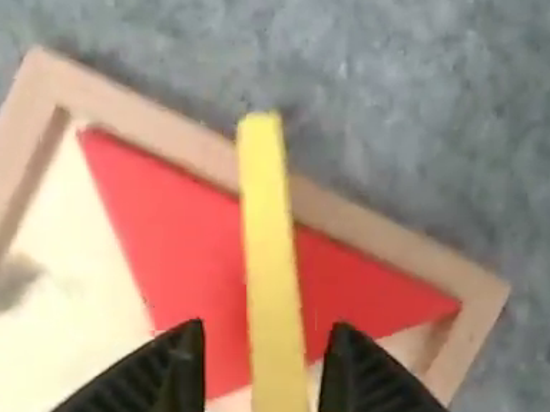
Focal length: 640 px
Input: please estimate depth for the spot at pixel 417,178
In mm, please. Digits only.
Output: 155
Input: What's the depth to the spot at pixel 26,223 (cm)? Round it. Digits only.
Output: 14
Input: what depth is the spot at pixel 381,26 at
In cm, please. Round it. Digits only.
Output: 15
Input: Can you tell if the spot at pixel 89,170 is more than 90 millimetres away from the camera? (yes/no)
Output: yes
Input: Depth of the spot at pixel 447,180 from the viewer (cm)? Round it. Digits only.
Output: 16
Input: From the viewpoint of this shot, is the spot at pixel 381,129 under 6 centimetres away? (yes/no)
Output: no
